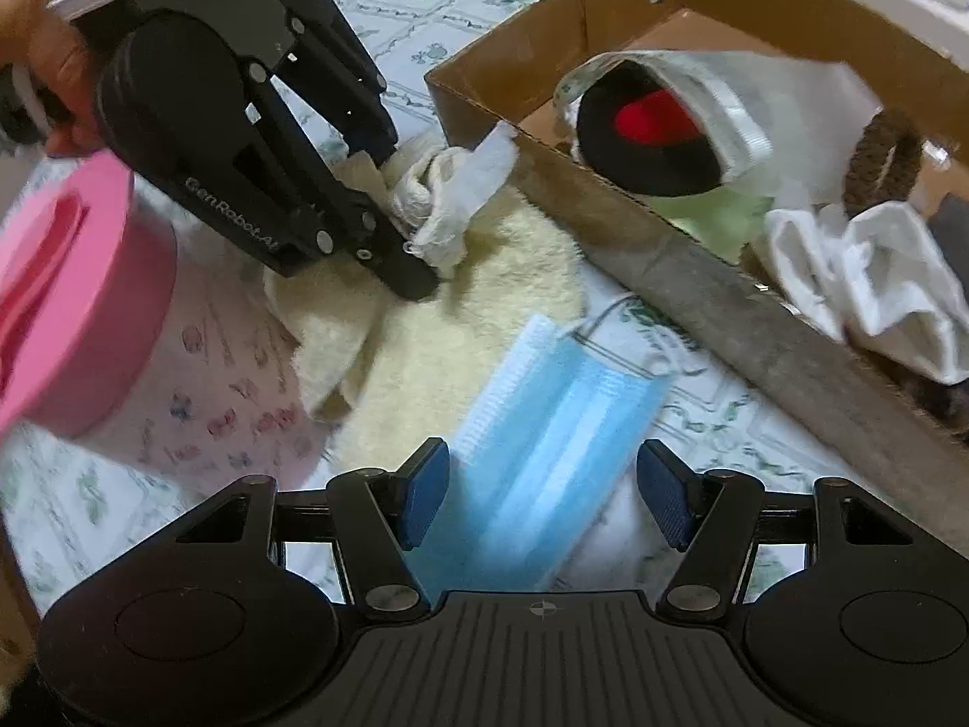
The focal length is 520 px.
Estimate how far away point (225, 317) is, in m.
0.145
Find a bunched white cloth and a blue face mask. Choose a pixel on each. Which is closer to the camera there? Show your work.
Bunched white cloth: at (441, 194), depth ≈ 16.8 cm
Blue face mask: at (543, 436), depth ≈ 18.9 cm
Comparison: 16.8 < 18.9
Answer: bunched white cloth
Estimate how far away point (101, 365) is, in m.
0.095
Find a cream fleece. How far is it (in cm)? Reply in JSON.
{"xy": [433, 332], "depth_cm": 19.6}
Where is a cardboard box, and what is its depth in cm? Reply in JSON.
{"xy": [688, 263], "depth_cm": 15.9}
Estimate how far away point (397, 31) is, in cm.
32.4
